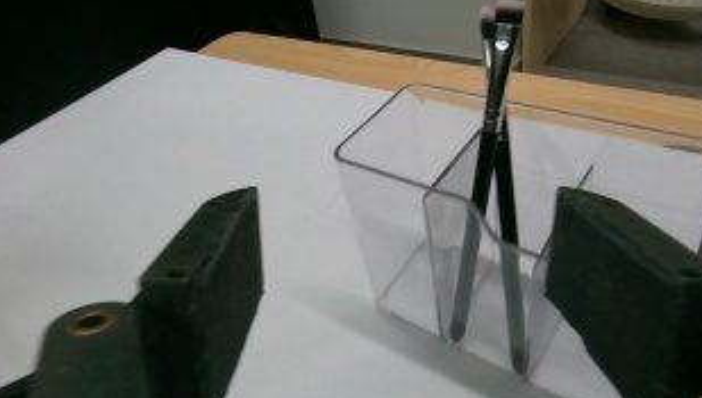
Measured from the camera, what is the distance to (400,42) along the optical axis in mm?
1651

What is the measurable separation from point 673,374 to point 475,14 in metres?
1.508

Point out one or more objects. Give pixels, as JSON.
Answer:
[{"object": "clear holder", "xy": [416, 214]}]

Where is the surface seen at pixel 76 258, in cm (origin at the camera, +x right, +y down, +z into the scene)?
(-18.5, 4.0, 33.5)

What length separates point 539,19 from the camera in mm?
1412

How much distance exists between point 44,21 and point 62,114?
2.594 ft

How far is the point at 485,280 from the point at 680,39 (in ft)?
5.660

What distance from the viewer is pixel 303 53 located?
56.1cm

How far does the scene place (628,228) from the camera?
8.3 centimetres

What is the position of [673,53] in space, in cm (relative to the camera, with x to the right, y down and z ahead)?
(97.5, -43.9, 145.0)

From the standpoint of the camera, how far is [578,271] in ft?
0.305

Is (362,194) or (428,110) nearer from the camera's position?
(362,194)

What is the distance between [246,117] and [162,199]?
0.361 feet

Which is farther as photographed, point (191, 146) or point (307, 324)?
point (191, 146)

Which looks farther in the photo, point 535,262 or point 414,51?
point 414,51

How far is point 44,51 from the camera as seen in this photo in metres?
1.132

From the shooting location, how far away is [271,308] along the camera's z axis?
0.272m

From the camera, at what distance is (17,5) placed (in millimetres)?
1066
